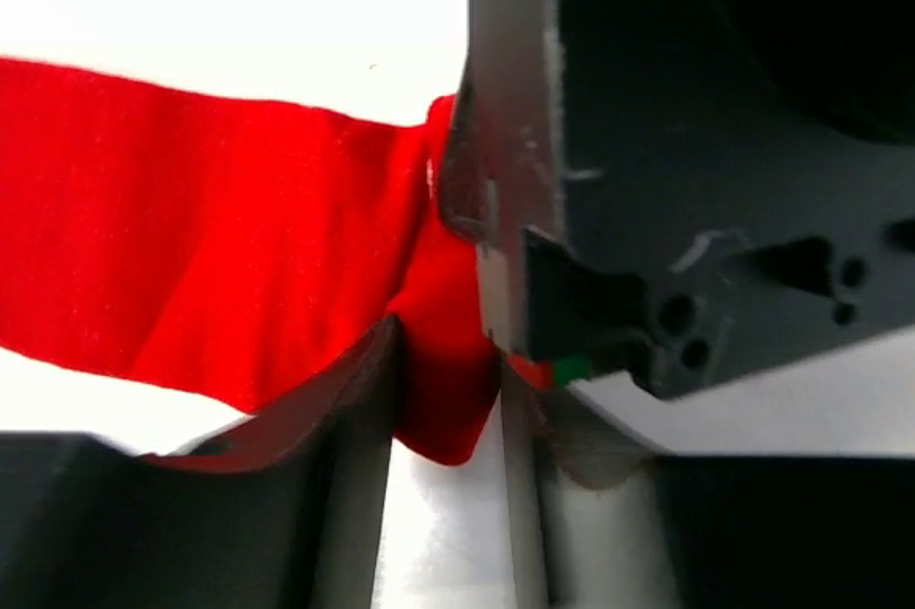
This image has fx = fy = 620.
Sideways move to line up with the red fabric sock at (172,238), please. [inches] Around 2.9 inches to the left.
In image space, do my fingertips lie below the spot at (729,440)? No.
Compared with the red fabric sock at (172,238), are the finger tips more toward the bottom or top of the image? The finger tips are nearer the bottom of the image than the red fabric sock at (172,238).
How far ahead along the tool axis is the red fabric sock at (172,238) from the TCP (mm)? The red fabric sock at (172,238) is 25 millimetres ahead.
